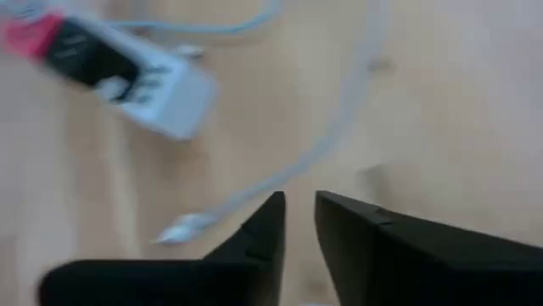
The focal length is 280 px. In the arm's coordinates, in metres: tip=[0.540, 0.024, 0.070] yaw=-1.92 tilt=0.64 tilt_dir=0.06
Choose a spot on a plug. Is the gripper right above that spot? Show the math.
Plug: pixel (180, 228)
Where the gripper would land: (318, 206)
Offset right in the picture ≈ -0.096 m
Offset up in the picture ≈ -0.014 m
Picture right, in the arm's axes = (cos(yaw), sin(yaw)) = (cos(-1.92), sin(-1.92)) = (-0.342, -0.940)
Picture up, in the arm's axes = (-sin(yaw), cos(yaw)) = (0.940, -0.342)
Move = offset right × picture right + offset up × picture up = -0.096 × (-0.342, -0.940) + (-0.014) × (0.940, -0.342) = (0.020, 0.095) m
New position = tip + move = (0.540, 0.024) + (0.020, 0.095) = (0.560, 0.119) m
Distance to move = √(0.020² + 0.095²) = 0.097 m
Lined up (within 0.02 m)? 0.097 ≥ 0.02, so no
